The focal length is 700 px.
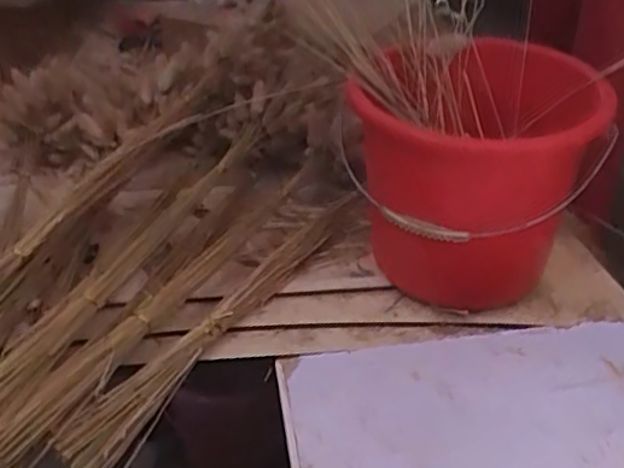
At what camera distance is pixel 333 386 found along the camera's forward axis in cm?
50.6

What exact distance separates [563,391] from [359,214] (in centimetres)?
32.6

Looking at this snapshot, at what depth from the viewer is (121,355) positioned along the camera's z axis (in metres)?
0.562

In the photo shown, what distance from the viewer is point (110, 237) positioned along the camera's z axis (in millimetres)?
784

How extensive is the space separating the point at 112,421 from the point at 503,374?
29.8 cm

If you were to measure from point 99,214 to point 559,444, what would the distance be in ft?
1.676

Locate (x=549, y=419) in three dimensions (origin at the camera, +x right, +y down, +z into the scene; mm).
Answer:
(160, 125, 468)

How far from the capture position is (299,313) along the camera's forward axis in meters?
0.665

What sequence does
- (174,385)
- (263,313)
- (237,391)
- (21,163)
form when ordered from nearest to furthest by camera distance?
(174,385) < (263,313) < (21,163) < (237,391)

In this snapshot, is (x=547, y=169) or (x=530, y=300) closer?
(x=547, y=169)

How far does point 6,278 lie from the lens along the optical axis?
59.4cm

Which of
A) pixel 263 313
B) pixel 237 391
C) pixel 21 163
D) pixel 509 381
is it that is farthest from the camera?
pixel 237 391

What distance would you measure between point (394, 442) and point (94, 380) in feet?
0.798

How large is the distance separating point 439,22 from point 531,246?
0.276m

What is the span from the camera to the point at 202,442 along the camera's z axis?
1017 millimetres

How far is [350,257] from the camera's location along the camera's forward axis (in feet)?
2.408

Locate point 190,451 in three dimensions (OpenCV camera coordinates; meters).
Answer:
(-0.180, 0.322, 1.035)

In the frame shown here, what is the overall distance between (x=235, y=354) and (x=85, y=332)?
0.461ft

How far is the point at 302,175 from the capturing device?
77.8cm

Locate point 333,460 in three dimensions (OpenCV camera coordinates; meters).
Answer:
(0.014, 0.143, 0.440)

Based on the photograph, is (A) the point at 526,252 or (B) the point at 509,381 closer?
(B) the point at 509,381

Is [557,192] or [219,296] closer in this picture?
[557,192]

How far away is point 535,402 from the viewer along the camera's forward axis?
0.480 meters
